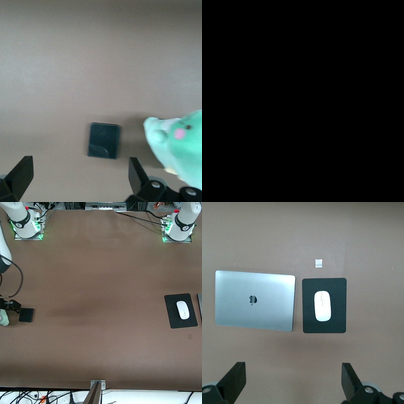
(1) How far ahead of the fingertips, along the gripper's axis, is the green plush dinosaur at (x=193, y=143)? Answer in a sentence.
Solution: Projected onto the approach axis, the distance from the fingertips to the green plush dinosaur at (x=193, y=143) comes to 6.6 cm.
(2) how much left or right till im lined up with the green plush dinosaur at (x=193, y=143)
Answer in a sentence.
Solution: The lateral move that lines the hand up with the green plush dinosaur at (x=193, y=143) is 15.5 cm to the right.
